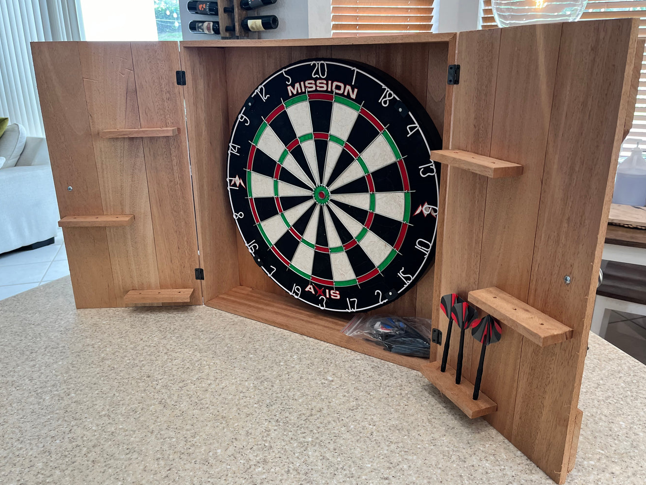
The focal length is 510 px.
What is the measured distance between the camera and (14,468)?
3.81 feet

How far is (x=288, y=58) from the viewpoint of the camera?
1.77 meters

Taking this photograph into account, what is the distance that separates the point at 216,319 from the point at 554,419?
3.94ft

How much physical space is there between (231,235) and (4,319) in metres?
0.90

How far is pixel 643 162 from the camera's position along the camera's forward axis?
2.43 meters

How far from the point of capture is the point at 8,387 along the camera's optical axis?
1.48 metres

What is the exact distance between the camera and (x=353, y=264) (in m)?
1.72

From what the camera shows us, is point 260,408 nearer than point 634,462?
No

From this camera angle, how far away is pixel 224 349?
1.67 m

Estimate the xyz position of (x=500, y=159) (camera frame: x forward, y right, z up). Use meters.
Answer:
(1.16, 0.40, 0.19)

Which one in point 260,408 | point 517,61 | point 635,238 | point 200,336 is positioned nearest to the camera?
point 517,61

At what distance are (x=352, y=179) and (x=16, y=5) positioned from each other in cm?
557

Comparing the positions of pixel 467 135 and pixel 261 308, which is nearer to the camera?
pixel 467 135

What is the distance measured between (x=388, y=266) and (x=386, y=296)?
101mm

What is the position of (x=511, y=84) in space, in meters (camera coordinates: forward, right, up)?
(1.11, 0.41, 0.34)

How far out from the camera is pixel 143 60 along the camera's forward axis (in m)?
1.78

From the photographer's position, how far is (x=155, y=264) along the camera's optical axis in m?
1.99

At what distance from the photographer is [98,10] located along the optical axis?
5.40 meters

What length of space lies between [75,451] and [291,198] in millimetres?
1004

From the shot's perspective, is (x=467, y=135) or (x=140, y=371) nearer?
(x=467, y=135)

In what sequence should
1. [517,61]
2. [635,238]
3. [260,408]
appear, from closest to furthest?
[517,61], [260,408], [635,238]

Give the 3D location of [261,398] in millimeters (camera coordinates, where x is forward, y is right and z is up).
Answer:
(1402, -168, -428)

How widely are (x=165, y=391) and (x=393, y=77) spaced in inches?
44.6
